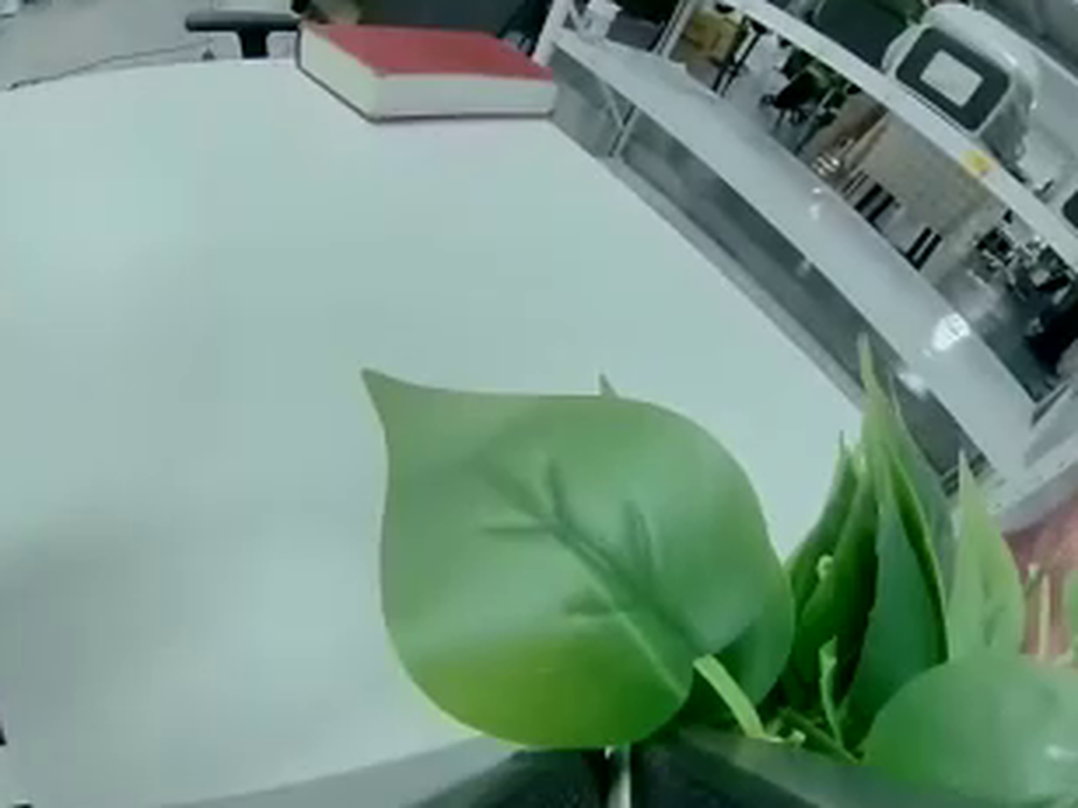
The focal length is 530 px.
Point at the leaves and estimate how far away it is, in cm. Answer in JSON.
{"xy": [575, 557], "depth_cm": 9.0}
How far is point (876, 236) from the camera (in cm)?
160.9
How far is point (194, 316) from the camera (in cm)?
24.9
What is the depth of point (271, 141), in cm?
36.3
